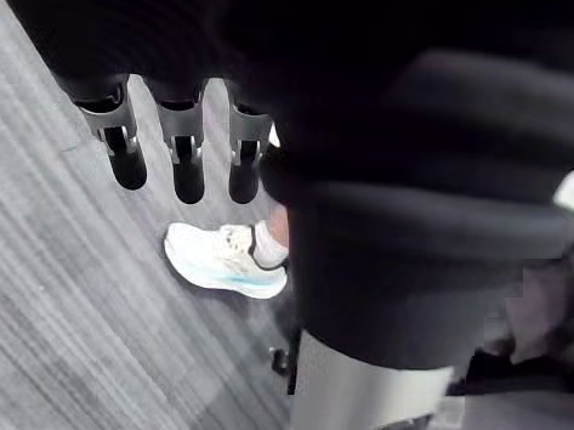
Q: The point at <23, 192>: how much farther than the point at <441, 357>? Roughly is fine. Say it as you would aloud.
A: fifty-one centimetres
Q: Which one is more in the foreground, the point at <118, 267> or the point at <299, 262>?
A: the point at <299, 262>
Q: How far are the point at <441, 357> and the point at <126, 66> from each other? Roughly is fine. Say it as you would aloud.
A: eight centimetres
